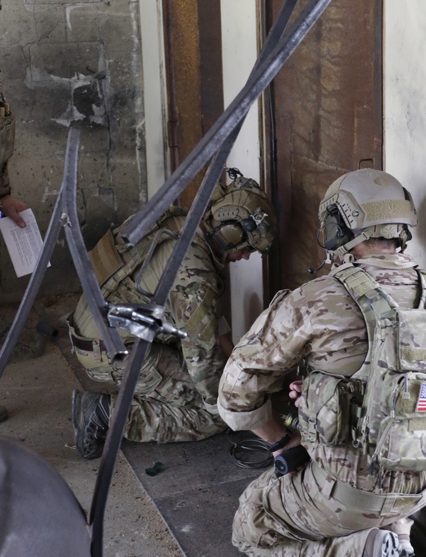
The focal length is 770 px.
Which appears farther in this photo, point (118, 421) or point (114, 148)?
point (114, 148)

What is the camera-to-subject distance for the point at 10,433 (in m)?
3.87

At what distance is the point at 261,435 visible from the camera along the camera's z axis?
9.27 ft

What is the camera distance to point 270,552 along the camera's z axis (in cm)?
270

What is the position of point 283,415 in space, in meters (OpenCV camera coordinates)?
(0.31, 0.59, 3.33)

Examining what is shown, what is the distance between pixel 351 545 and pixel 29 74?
156 inches

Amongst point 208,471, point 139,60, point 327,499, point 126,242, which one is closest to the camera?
point 126,242

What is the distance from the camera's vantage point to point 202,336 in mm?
3447

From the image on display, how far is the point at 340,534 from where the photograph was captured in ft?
8.33

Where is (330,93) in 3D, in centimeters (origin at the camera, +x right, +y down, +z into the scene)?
(50, -78, 324)

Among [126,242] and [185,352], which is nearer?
[126,242]

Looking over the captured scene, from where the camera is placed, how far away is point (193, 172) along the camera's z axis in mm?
1018

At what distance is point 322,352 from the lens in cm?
243

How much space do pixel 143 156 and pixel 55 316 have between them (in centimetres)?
133

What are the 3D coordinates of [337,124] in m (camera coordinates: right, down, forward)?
(0.52, -0.64, 3.21)

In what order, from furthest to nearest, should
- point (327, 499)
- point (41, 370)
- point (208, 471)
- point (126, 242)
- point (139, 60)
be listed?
point (139, 60) → point (41, 370) → point (208, 471) → point (327, 499) → point (126, 242)

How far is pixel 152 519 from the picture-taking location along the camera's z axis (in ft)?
10.2

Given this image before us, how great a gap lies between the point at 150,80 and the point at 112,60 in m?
0.32

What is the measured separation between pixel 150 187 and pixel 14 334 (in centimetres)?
441

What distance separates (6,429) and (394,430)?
232 centimetres

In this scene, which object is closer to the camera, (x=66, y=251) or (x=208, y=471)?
(x=208, y=471)

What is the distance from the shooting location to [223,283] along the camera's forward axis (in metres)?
3.77

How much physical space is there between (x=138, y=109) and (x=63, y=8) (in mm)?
840
